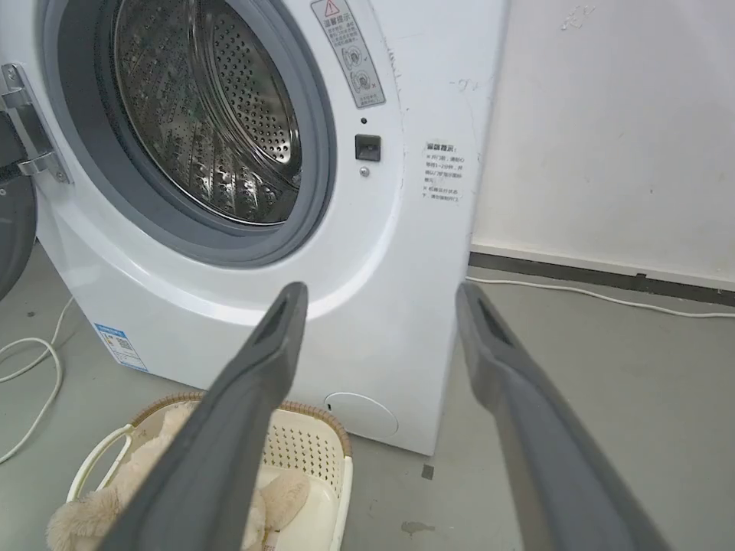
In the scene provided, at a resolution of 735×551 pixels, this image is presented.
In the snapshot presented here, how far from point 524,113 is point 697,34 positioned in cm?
28.8

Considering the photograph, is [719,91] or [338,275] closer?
[338,275]

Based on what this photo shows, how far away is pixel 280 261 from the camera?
1.450 feet

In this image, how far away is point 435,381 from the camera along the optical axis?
44.8cm

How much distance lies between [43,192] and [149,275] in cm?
16.3

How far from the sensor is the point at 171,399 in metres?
0.506

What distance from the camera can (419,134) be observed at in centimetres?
28.4

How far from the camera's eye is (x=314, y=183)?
1.174ft

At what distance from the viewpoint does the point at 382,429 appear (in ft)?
1.817

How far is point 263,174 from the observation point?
0.494 m

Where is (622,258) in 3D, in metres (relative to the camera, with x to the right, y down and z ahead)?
(0.577, -0.039, 0.830)

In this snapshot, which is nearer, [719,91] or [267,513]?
[267,513]

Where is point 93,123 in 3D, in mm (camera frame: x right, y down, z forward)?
(-327, -181, 437)

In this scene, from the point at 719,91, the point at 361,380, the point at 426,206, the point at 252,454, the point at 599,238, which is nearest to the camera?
the point at 252,454

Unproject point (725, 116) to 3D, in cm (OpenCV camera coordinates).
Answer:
(63.8, -28.3, 63.0)

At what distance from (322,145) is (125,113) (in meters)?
0.325

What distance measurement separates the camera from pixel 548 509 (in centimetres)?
5.7

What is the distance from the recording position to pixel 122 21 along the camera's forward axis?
1.343ft

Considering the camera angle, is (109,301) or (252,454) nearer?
(252,454)

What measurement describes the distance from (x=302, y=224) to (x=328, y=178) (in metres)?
0.063

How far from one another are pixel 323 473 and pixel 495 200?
0.665m

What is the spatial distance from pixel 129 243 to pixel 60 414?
0.405 metres

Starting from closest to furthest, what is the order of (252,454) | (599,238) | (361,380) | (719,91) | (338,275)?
(252,454), (338,275), (361,380), (719,91), (599,238)
